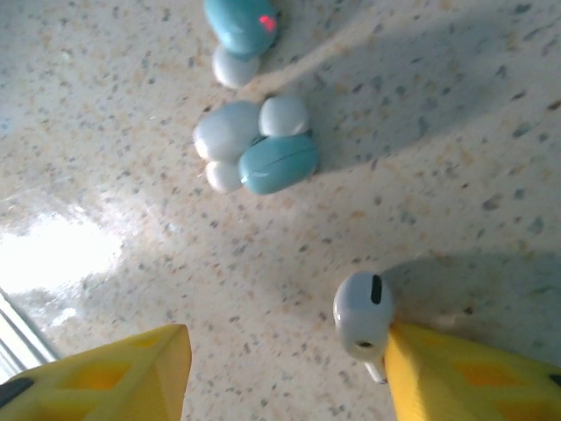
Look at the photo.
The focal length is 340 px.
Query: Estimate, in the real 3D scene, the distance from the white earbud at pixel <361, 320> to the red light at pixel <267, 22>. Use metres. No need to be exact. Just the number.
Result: 0.08
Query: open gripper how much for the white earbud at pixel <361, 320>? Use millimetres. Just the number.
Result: 13
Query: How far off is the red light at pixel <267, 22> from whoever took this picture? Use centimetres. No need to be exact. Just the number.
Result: 8
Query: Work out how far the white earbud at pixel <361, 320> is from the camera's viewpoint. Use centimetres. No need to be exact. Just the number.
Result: 8
